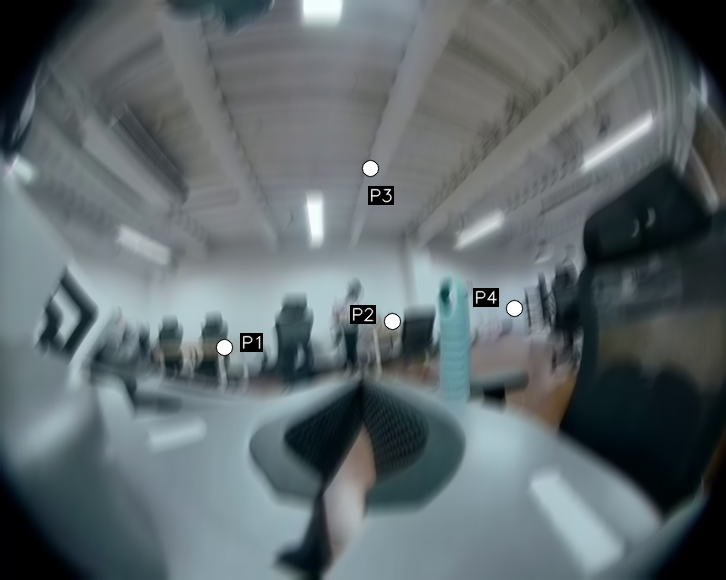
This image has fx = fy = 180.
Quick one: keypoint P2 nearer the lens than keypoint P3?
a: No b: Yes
a: No
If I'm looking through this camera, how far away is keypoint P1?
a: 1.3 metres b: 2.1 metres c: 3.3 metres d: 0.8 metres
b: 2.1 metres
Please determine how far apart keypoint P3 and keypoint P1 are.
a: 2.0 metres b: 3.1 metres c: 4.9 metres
b: 3.1 metres
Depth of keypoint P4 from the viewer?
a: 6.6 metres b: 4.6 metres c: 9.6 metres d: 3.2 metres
b: 4.6 metres
